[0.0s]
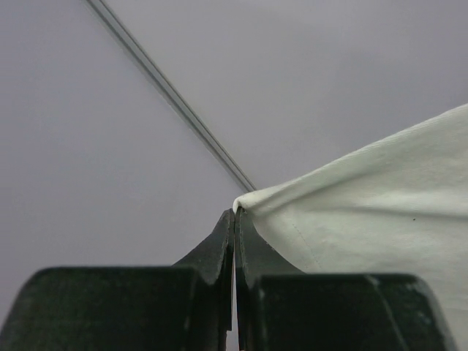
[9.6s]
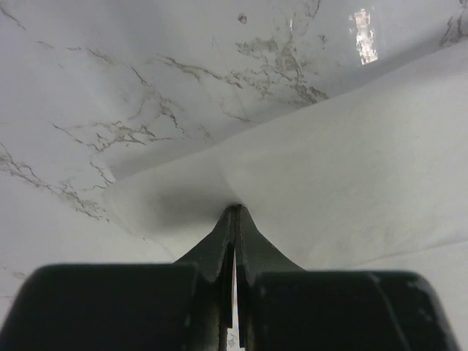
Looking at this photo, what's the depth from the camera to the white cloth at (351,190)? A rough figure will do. Approximately 15 cm
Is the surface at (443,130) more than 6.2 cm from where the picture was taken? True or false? True
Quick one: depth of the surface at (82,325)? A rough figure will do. Approximately 3 cm
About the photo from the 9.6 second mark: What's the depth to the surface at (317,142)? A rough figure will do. Approximately 13 cm
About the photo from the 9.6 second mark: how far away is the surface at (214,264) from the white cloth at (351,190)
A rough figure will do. Approximately 10 cm
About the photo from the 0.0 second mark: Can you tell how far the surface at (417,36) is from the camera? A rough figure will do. Approximately 64 cm
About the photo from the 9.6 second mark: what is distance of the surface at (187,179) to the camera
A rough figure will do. Approximately 14 cm
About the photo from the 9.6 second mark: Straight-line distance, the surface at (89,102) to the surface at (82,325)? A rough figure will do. Approximately 11 cm
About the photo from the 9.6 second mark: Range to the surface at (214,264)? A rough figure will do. Approximately 8 cm
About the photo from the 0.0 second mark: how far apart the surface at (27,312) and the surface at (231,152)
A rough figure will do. Approximately 86 cm
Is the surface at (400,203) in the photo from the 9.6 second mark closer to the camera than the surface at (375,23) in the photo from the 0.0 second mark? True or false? True
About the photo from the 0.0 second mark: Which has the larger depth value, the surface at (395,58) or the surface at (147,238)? The surface at (395,58)
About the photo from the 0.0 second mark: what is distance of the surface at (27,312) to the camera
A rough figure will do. Approximately 3 cm
